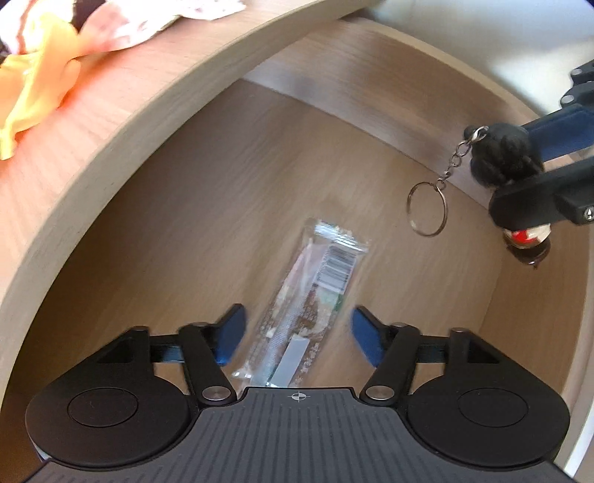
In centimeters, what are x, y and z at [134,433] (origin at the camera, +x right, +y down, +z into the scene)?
(-3.5, 4.0, 3.9)

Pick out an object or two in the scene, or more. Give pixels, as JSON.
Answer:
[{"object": "open drawer", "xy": [208, 186]}]

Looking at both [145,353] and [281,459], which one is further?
[145,353]

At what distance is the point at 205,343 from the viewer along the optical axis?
8.2 cm

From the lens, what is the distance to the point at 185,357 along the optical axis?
0.07 metres

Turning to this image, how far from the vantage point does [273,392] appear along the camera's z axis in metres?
0.06

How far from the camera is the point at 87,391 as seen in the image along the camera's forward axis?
1.84 inches

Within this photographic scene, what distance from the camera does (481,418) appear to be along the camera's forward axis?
0.138 ft

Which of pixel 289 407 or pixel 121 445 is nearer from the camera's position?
pixel 121 445

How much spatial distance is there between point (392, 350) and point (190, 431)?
0.06m

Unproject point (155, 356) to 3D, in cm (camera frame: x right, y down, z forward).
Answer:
(-4.8, 3.7, 7.7)

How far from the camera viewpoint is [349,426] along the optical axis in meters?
0.05

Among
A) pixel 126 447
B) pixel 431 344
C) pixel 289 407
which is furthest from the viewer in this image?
pixel 431 344

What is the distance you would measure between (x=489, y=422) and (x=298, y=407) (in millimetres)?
46

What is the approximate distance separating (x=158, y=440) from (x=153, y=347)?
4.3 centimetres

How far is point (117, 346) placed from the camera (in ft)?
0.23

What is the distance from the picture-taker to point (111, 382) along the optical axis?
0.175 ft

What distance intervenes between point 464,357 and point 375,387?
0.105 feet
